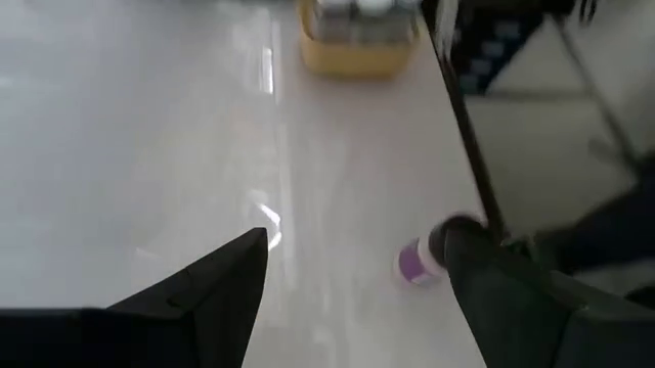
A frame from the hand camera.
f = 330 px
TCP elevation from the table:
24 centimetres
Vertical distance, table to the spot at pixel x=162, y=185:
0 centimetres
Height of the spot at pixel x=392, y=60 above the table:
4 centimetres
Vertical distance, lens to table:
34 centimetres
